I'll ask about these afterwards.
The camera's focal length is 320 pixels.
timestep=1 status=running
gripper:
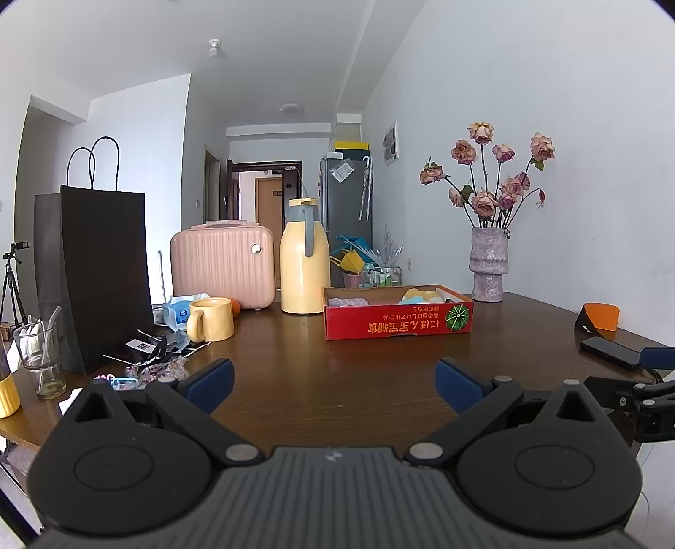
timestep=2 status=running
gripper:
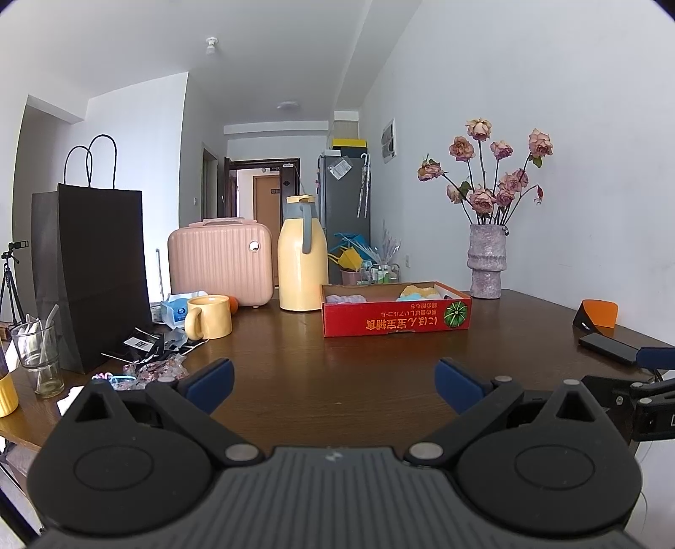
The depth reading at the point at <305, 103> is 3818 mm.
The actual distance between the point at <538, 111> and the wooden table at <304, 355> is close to 1086 mm.
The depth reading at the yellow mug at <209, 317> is 613 mm.
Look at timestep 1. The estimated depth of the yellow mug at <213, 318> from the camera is 617 mm.
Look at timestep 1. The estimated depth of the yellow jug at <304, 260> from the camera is 823 mm.
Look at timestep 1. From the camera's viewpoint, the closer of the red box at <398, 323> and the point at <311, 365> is the point at <311, 365>.
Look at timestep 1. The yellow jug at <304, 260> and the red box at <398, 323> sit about 313 mm from each other.
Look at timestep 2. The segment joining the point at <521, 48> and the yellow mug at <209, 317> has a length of 1361 mm.
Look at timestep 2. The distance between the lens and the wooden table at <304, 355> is 547 mm.
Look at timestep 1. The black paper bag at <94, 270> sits 442 mm from the camera.
